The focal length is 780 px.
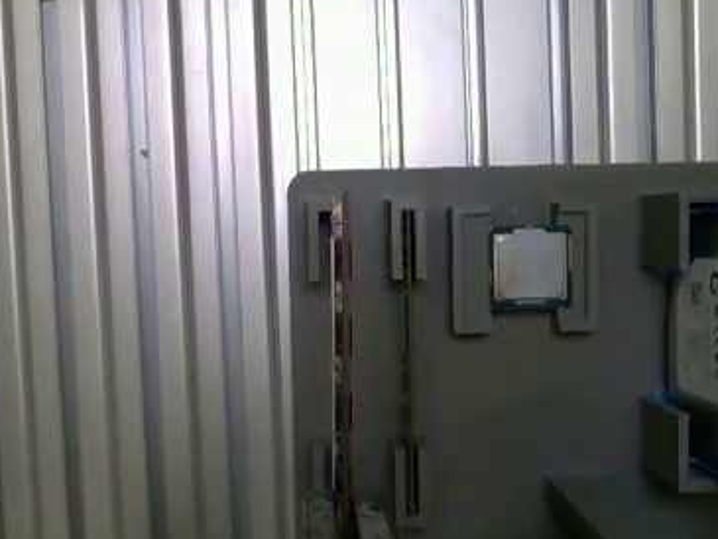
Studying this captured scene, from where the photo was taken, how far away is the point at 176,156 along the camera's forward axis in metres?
0.356

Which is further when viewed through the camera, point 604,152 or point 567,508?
point 604,152

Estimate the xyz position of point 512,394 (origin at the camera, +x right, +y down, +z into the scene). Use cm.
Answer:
(7.0, 5.7, 36.4)

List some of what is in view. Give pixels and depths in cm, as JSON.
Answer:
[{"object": "gray holder", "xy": [522, 425], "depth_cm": 36.5}, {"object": "desk", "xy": [50, 284], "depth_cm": 35.4}]

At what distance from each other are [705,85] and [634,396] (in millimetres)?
146

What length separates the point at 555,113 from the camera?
1.201 feet

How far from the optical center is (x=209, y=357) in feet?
1.184

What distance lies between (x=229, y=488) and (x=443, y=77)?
217 mm

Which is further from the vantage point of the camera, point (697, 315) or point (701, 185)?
point (701, 185)

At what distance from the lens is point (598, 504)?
0.331m

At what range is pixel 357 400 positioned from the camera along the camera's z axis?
0.359 meters

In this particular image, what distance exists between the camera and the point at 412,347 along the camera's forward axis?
1.167 ft

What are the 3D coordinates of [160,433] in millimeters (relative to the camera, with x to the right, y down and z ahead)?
(-94, 78, 361)

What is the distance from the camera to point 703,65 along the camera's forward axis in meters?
0.370

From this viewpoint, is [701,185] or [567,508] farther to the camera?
[701,185]

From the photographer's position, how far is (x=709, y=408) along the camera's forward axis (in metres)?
0.330

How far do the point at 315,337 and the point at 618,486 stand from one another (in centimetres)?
15.0

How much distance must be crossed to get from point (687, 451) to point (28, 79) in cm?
33.3
